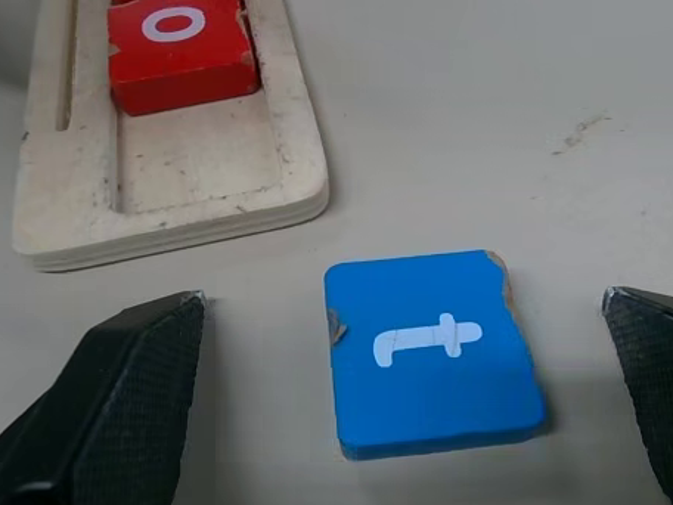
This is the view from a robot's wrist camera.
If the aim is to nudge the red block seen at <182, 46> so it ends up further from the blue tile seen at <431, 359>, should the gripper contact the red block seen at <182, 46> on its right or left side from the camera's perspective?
Right
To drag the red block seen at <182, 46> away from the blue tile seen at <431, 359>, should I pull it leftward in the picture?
Yes
